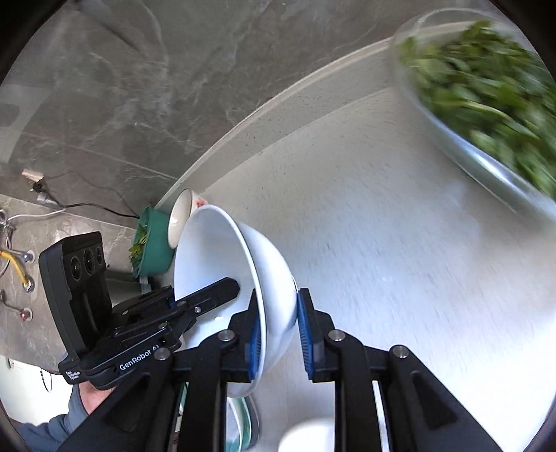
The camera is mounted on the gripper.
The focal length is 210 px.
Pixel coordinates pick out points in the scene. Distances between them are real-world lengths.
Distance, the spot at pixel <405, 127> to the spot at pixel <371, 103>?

6.0 cm

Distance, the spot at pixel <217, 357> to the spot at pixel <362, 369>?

5.0 cm

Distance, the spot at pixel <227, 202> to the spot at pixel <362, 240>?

24.9 cm

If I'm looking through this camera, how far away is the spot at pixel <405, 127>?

17.0 cm

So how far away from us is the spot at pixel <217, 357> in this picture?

6.5 cm

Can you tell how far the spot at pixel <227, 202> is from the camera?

36.3 cm

